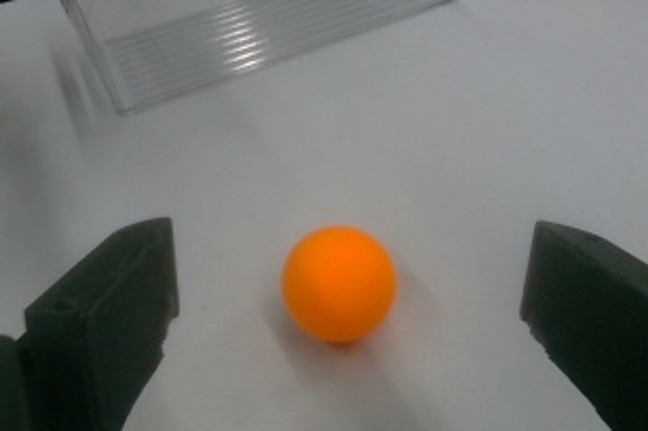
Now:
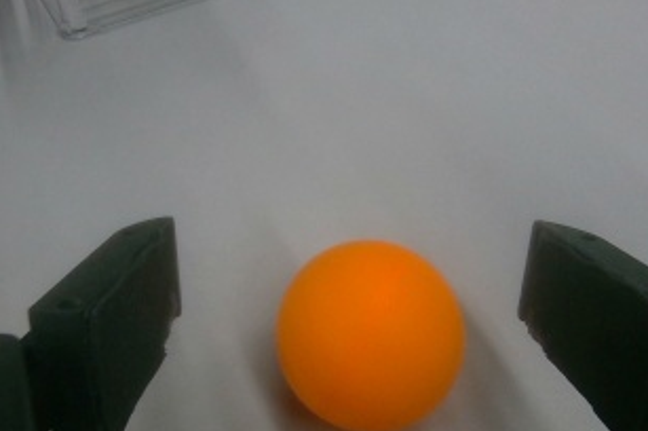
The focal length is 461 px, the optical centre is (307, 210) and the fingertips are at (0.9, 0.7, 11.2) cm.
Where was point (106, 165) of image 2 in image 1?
[154, 202]
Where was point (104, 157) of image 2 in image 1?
[152, 196]
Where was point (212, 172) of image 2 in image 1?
[228, 204]
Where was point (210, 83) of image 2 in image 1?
[227, 142]
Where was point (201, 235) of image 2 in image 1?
[221, 252]
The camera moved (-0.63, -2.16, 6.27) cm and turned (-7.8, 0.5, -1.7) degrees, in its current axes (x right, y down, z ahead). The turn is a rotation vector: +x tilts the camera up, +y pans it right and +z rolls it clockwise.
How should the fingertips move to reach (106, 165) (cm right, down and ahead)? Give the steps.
In image 1: (154, 202)
Lens distortion: small
With the camera's turn undone = (154, 202) rotated by (7.8, -0.5, 1.7) degrees = (149, 134)
Disparity in x = 149 - 106 = 43 px
Pixels from centre = 149 - 307 = -158 px
Depth = (focal length * move right - pixels from centre * move ahead) / disparity = (461 * (-0.63) - (-158) * 6.27) / 43 = (-290.43 - (-990.66)) / 43 = 700.23 / 43 = 16.3 cm
Right of the camera = (x - centre x) * depth / focal length = (106 - 307) * 16.3 / 461 = -7.1 cm
Down from the camera = (y - centre y) * depth / focal length = (165 - 210) * 16.3 / 461 = -1.6 cm
From the fingertips = (right, down, depth) - fingertips = (-7.1, -1.6, 16.3) - (0.9, 0.7, 11.2) = (-8.0, -2.3, 5.1) cm
Between the fingers? no
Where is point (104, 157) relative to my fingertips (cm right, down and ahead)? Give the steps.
In image 1: (152, 196)
Lens distortion: small
With the camera's turn undone = (152, 196) rotated by (7.8, -0.5, 1.7) degrees = (147, 128)
Disparity in x = 147 - 104 = 43 px
Pixels from centre = 147 - 307 = -160 px
Depth = (focal length * move right - pixels from centre * move ahead) / disparity = (461 * (-0.63) - (-160) * 6.27) / 43 = (-290.43 - (-1003.2)) / 43 = 712.77 / 43 = 16.6 cm
Right of the camera = (x - centre x) * depth / focal length = (104 - 307) * 16.6 / 461 = -7.3 cm
Down from the camera = (y - centre y) * depth / focal length = (157 - 210) * 16.6 / 461 = -1.9 cm
From the fingertips = (right, down, depth) - fingertips = (-7.3, -1.9, 16.6) - (0.9, 0.7, 11.2) = (-8.2, -2.6, 5.4) cm
Between the fingers? no
